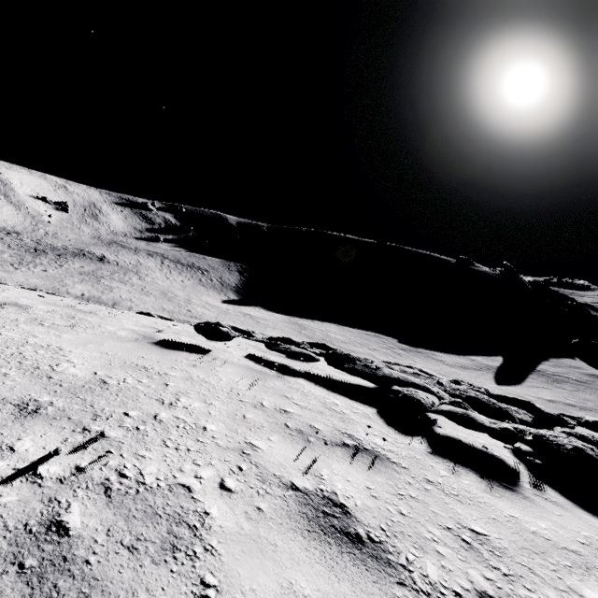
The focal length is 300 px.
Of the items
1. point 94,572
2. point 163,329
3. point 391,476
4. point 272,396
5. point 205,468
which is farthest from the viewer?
point 163,329

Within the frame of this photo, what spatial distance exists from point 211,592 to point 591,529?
9.87ft

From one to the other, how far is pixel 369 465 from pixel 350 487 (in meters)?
0.46

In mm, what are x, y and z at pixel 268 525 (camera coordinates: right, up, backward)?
(-145, -1080, -1426)

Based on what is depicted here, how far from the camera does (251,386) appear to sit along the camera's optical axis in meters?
3.63

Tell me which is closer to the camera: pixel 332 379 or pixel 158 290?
pixel 332 379

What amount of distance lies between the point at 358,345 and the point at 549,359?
1486 inches

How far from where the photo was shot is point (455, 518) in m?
1.94

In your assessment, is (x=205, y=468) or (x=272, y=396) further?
(x=272, y=396)

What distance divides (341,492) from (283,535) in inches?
22.5

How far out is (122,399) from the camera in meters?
2.29

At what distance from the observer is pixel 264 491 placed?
164cm

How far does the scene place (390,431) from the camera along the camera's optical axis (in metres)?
3.42

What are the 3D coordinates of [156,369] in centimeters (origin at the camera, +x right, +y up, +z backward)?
(-155, -77, -325)

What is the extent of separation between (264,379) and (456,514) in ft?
8.71

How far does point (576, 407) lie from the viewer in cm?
3294

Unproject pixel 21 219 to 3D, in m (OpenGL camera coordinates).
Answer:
(-64.51, 18.60, -69.62)

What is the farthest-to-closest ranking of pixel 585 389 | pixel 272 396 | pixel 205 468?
pixel 585 389
pixel 272 396
pixel 205 468

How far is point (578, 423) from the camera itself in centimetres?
1273

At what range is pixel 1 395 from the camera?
6.21 feet

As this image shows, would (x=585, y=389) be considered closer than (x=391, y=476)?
No

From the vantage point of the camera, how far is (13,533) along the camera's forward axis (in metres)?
1.08

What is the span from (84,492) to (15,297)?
5964 millimetres
